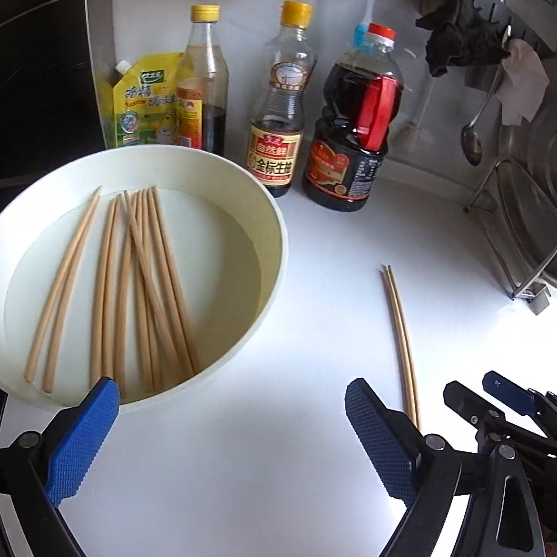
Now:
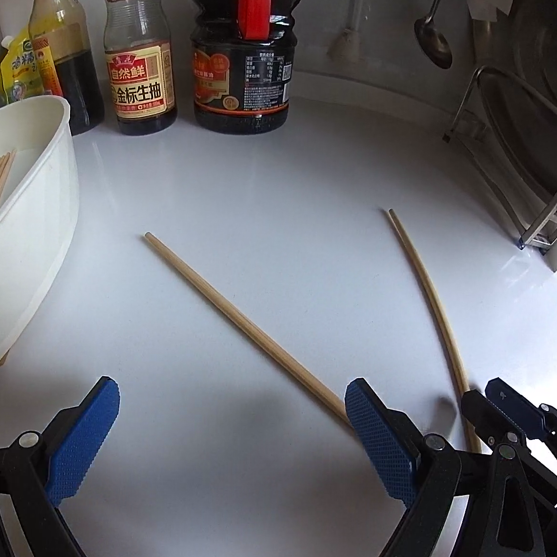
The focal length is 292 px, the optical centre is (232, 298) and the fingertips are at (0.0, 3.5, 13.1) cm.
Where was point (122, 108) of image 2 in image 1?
[258, 175]
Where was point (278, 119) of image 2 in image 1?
[363, 202]
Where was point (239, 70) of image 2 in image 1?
[353, 169]
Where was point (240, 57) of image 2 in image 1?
[357, 160]
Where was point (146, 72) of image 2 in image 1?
[286, 153]
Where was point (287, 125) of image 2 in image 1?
[365, 204]
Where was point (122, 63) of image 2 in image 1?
[271, 141]
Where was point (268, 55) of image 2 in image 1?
[373, 162]
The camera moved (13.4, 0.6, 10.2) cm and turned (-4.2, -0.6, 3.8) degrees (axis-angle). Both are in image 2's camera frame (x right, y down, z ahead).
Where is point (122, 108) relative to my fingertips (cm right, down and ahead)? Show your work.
Same point in image 1: (258, 175)
Lens distortion: too large to triangulate
Depth ≈ 23.0 cm
Right of the camera ≈ -11.0 cm
Down from the camera ≈ -19.0 cm
Offset = (right, down, depth) − fingertips = (-11.0, -19.0, 23.0) − (0.0, 3.5, 13.1) = (-11.0, -22.5, 9.9) cm
Between the fingers? no
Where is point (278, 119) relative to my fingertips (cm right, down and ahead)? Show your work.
Same point in image 1: (363, 202)
Lens distortion: too large to triangulate
Depth ≈ 25.3 cm
Right of the camera ≈ 4.7 cm
Down from the camera ≈ -18.2 cm
Offset = (right, down, depth) − fingertips = (4.7, -18.2, 25.3) − (0.0, 3.5, 13.1) = (4.7, -21.7, 12.2) cm
Between the fingers? no
